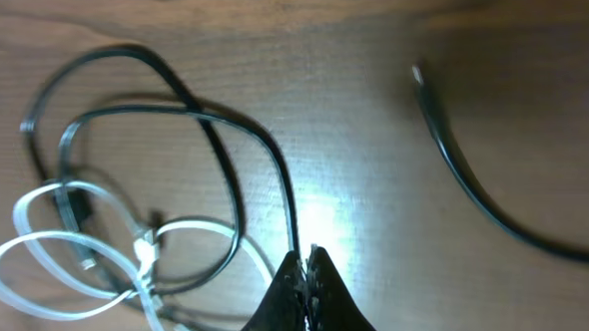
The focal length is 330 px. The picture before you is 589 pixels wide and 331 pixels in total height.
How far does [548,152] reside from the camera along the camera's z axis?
13.0cm

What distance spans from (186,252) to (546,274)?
0.628 ft

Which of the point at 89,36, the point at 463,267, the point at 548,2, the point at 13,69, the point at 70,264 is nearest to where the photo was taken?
the point at 548,2

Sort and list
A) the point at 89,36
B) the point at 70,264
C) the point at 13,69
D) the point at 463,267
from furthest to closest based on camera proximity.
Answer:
the point at 70,264 > the point at 13,69 > the point at 89,36 > the point at 463,267

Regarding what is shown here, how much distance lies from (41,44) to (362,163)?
0.643ft

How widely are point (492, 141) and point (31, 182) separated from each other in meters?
0.284

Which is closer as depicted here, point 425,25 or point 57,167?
point 425,25

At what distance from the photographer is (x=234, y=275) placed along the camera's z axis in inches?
7.76

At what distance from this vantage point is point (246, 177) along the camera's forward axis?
0.573 feet

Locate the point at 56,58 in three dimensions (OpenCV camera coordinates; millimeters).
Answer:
(-139, -63, 188)

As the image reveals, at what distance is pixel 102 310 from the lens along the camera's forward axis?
0.246 m

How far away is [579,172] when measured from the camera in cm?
12.9

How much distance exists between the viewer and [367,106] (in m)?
0.146

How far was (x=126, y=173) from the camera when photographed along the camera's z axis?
19.9cm

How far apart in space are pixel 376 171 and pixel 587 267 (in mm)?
99

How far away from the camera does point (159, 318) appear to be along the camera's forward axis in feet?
0.752

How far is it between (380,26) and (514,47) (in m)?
0.052

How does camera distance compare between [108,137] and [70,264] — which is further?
[70,264]

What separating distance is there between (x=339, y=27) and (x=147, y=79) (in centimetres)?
10.6

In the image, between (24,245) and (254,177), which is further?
(24,245)

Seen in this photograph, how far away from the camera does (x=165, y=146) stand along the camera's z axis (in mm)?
184

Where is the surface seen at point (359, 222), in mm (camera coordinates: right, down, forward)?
(33, 29, 163)

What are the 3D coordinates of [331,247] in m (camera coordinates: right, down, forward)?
(0.020, 0.044, 0.172)
